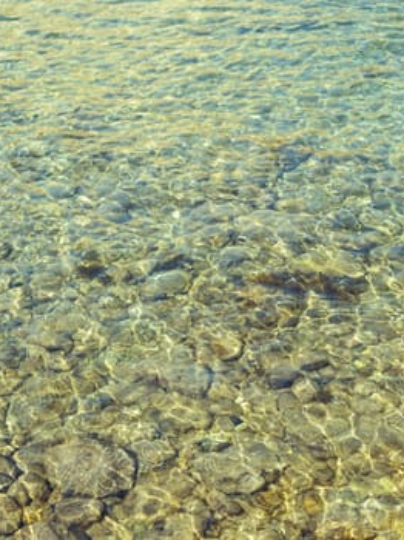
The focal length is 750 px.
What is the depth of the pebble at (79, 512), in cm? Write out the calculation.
Edges: (53, 511), (104, 512)
True span ~ 38.0 cm
Span in the image = sqrt((104 - 53)**2 + (512 - 511)**2) = 51 px
Distance = focal length * true span / span in the image = 750 * 38.0 / 51 = 558.8 cm
